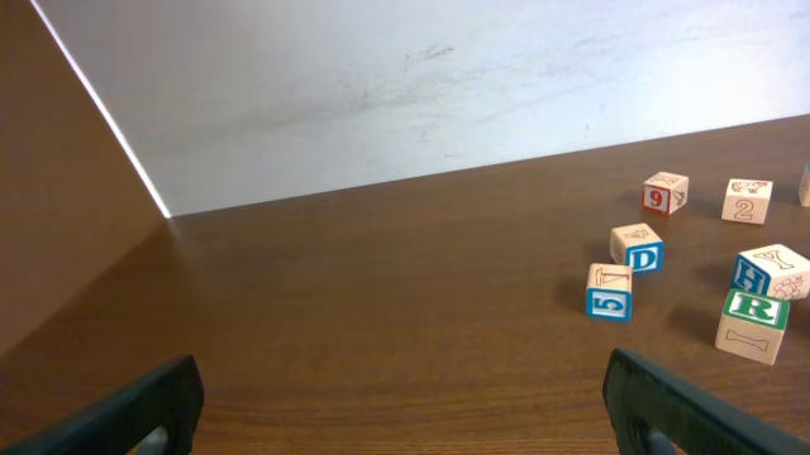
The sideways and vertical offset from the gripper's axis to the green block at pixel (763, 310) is 22.4 cm right and 8.6 cm down.
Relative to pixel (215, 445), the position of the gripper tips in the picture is higher.
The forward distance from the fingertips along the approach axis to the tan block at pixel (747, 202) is 26.5 cm.
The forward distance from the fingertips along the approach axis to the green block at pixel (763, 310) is 13.6 cm.
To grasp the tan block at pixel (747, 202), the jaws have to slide right.
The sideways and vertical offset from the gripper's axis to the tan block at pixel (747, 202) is 30.4 cm right and 6.6 cm down.
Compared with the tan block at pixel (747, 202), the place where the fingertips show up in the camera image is lower.
